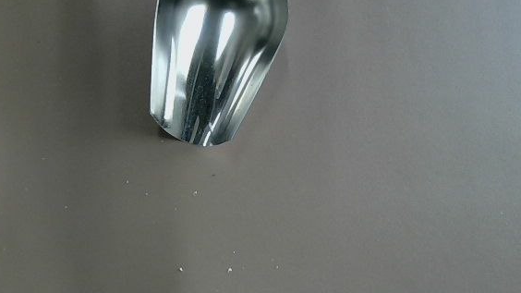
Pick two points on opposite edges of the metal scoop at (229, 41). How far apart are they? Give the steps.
Actual size ~ 9.4 cm
Opposite edges: (152, 38), (279, 44)
Apparent size = sqrt((279 - 152)**2 + (44 - 38)**2) = 127 px
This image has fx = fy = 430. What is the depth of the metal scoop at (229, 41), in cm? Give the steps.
Distance = focal length * actual size / apparent size = 430 * 9.4 / 127 = 31.8 cm
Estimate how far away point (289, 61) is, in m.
0.349
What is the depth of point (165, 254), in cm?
34.6
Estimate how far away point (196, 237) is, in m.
0.346
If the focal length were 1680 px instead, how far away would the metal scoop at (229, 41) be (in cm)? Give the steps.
Distance = focal length * actual size / apparent size = 1680 * 9.4 / 127 = 124.3 cm
